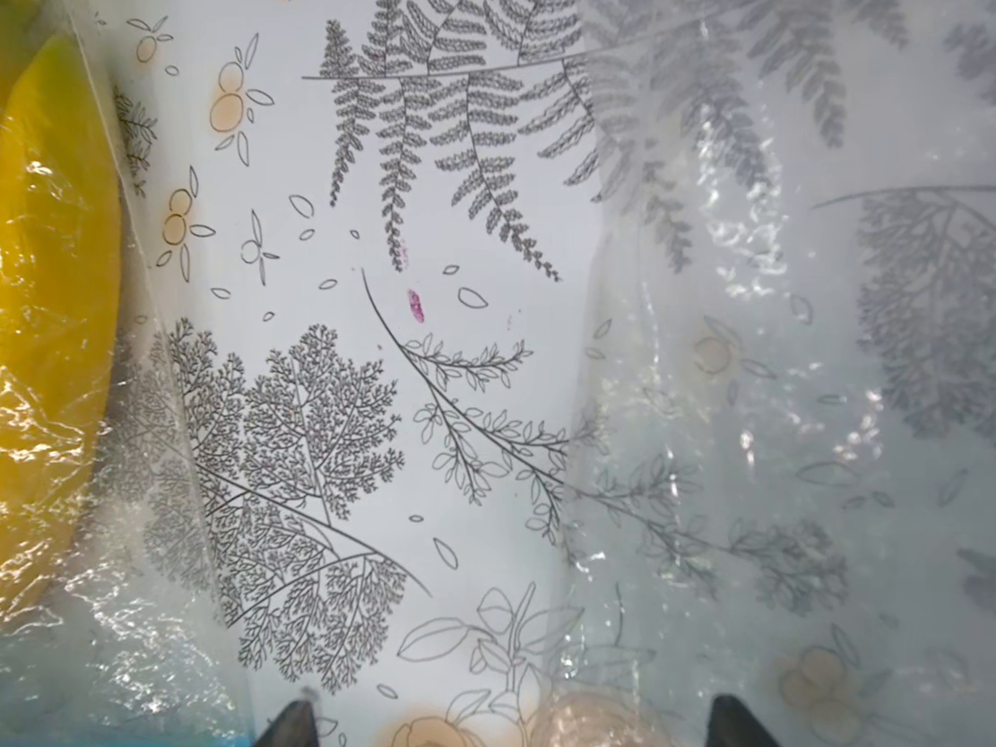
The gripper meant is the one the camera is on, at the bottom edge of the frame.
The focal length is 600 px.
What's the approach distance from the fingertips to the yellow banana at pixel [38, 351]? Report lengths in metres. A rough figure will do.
0.09 m

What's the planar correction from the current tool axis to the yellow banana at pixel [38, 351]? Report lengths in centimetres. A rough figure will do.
Left: 13 cm, up: 2 cm

